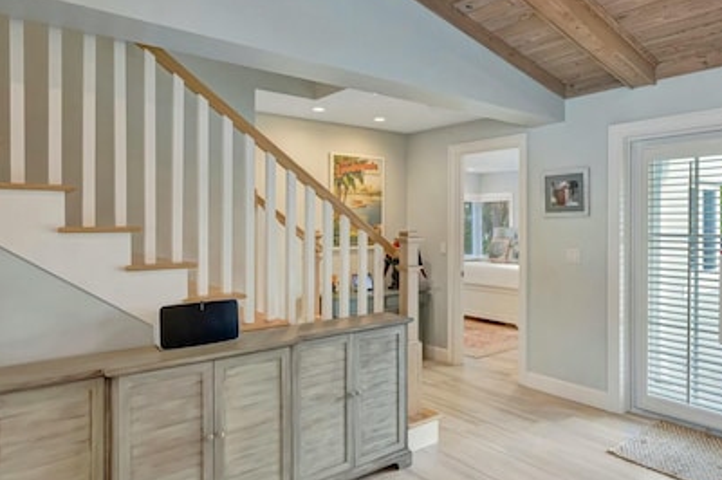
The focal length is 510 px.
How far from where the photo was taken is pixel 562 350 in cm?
394

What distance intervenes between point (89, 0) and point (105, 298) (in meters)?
1.14

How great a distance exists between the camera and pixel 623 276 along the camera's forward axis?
11.6 feet

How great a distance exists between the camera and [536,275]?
4122 millimetres

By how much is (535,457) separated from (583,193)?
75.9 inches

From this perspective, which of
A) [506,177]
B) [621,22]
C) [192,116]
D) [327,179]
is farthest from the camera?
[506,177]

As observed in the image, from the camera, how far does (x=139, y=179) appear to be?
10.2 feet

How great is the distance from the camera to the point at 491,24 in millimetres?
3038

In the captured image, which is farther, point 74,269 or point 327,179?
point 327,179

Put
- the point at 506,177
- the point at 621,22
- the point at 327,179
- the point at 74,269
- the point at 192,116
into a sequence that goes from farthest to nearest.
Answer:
the point at 506,177 > the point at 327,179 > the point at 192,116 > the point at 621,22 > the point at 74,269

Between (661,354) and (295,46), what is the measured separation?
3.08 metres

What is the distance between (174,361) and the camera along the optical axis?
6.87ft

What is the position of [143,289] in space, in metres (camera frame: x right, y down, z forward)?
(-0.92, 0.22, 2.30)

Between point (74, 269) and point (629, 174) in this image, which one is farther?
point (629, 174)

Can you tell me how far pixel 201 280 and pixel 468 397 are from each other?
2424 mm

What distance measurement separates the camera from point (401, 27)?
2808 mm

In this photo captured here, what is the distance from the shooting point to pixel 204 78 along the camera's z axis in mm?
3515

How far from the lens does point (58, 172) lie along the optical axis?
6.86 feet

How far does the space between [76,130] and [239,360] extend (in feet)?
5.53

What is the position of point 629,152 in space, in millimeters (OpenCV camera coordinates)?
(1912, -619, 3508)

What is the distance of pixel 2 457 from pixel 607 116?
12.6 ft

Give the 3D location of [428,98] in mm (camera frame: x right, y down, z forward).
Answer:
(419, -847, 3069)

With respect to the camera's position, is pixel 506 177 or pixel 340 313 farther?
pixel 506 177
